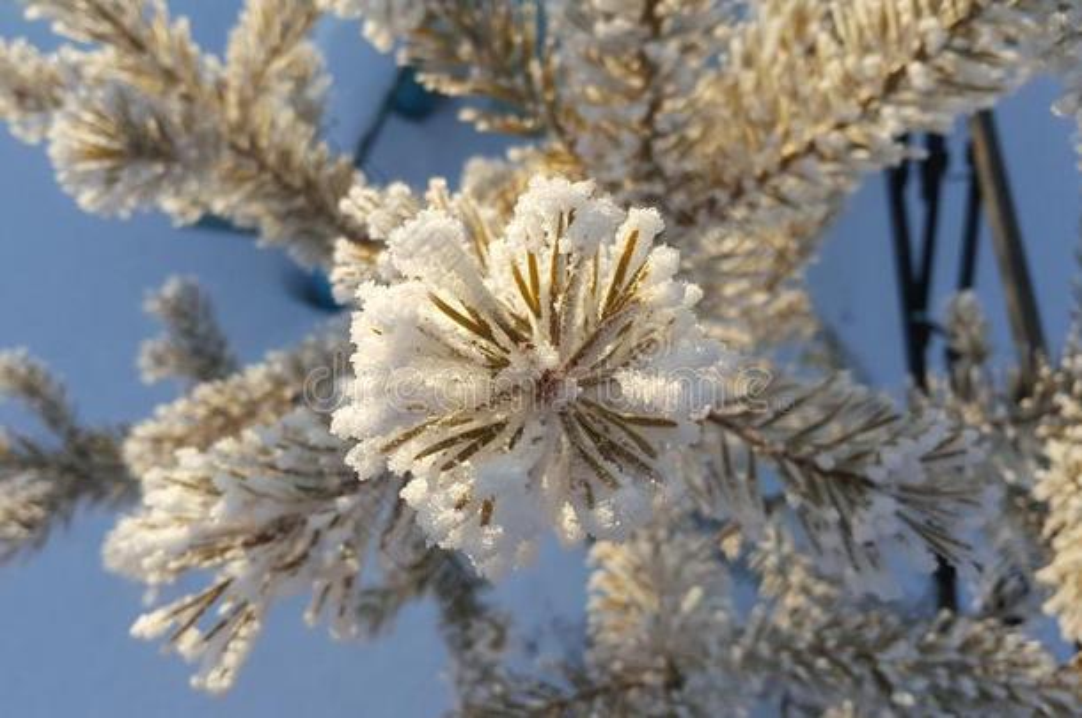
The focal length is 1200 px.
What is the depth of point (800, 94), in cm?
22.4
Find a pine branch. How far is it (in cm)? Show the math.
Pixel: (185, 337)
Edges: (172, 279), (196, 382)
Apparent span = sqrt((196 - 172)^2 + (382 - 279)^2) = 106 px
Actual span: about 4.0 cm
Distance from the camera = focal length * actual span / apparent span = 1200 * 4.0 / 106 = 45.3 cm
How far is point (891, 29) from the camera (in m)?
0.205
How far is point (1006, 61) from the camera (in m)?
0.200
